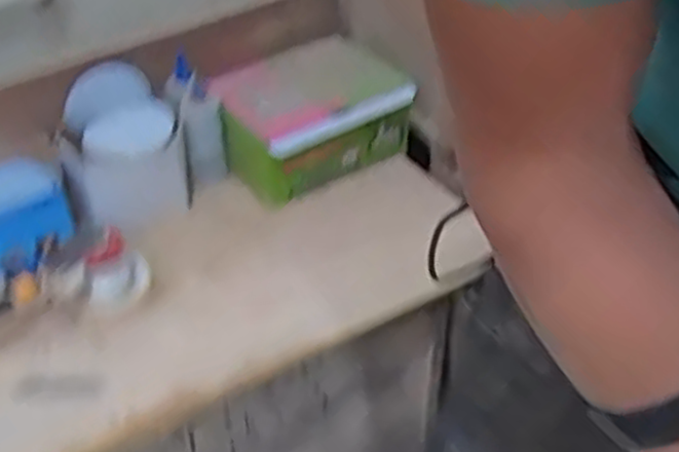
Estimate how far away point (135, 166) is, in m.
0.993
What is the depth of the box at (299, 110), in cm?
112.1
